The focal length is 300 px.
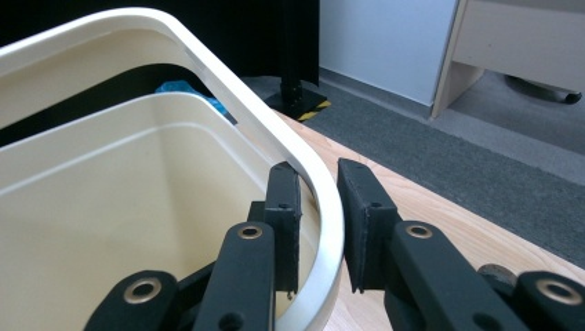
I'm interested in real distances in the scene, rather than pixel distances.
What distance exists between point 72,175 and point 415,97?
165.5 cm

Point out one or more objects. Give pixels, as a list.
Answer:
- rim ring (207, 68)

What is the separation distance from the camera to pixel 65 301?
8.51 inches

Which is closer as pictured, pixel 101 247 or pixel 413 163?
pixel 101 247

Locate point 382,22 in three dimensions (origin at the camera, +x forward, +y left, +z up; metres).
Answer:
(1.484, -0.454, 0.709)

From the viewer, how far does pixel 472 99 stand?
165.9 centimetres

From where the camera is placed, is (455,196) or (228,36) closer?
(455,196)

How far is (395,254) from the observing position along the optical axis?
0.227 ft

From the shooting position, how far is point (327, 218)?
0.085 metres

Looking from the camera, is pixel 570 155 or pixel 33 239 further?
pixel 570 155

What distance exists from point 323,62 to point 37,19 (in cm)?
143.8

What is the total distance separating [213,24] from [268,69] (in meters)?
0.434

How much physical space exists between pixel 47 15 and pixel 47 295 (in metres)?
1.169

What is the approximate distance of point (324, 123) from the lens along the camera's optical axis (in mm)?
1653

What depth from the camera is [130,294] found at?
5.5cm

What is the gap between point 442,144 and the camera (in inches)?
56.60

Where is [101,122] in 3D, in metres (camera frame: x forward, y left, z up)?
(0.181, 0.116, 0.026)

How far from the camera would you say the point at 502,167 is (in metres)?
1.290
